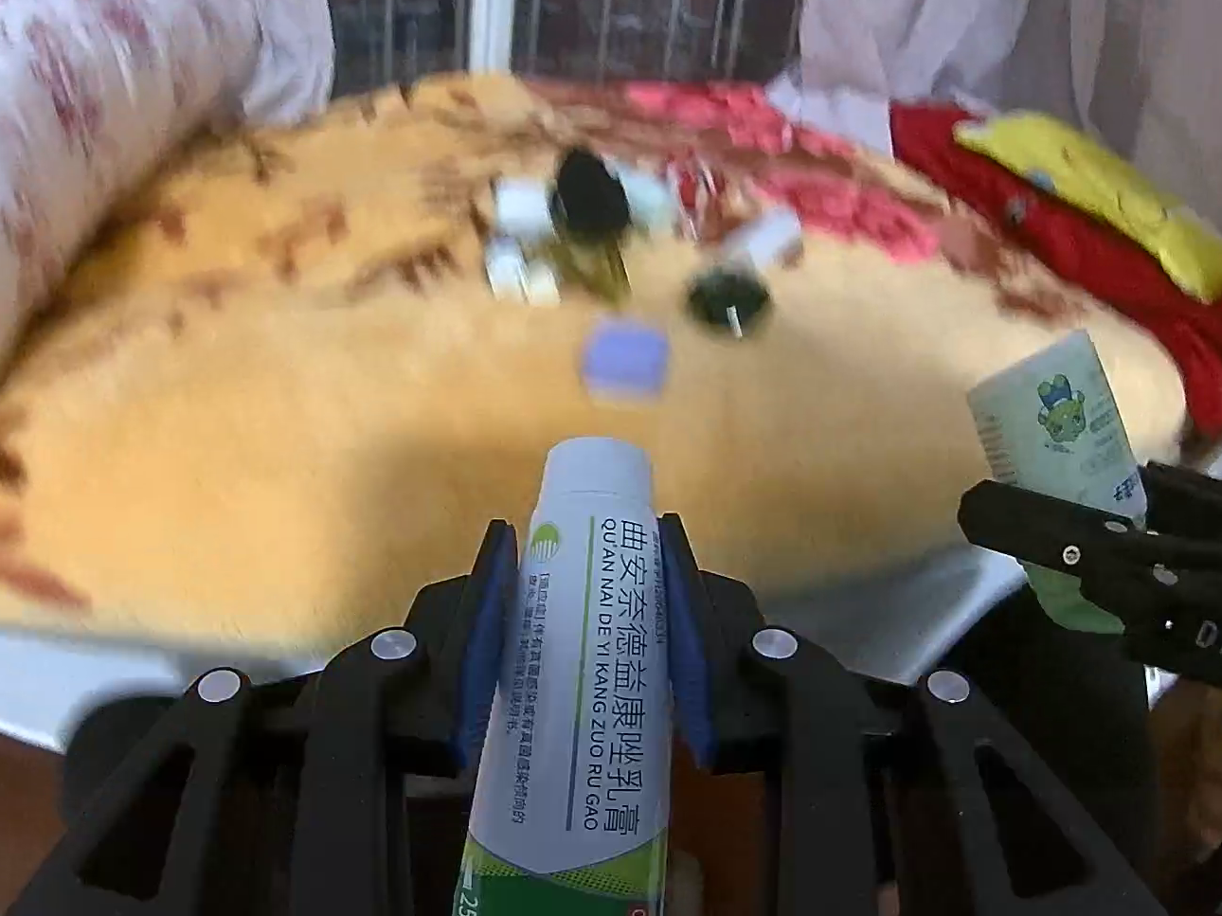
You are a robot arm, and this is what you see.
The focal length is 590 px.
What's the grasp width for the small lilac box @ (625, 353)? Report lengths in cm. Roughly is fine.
3cm.
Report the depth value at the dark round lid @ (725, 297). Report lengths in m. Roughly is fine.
0.26m.
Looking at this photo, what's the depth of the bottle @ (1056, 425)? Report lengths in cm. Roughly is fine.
12cm.
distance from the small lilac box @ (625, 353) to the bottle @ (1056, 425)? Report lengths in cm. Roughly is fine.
15cm.
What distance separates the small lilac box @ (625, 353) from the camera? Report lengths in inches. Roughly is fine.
9in.
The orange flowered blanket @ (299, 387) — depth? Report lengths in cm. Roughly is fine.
22cm.
